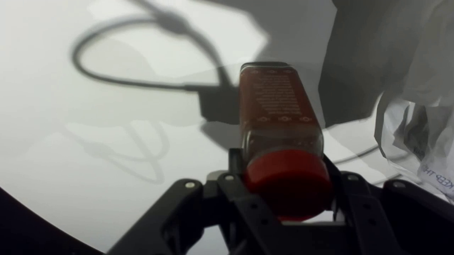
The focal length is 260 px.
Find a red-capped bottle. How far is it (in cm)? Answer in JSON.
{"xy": [286, 174], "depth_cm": 12.3}
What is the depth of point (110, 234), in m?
0.387
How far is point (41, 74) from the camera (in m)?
0.207
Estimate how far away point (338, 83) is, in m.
0.210
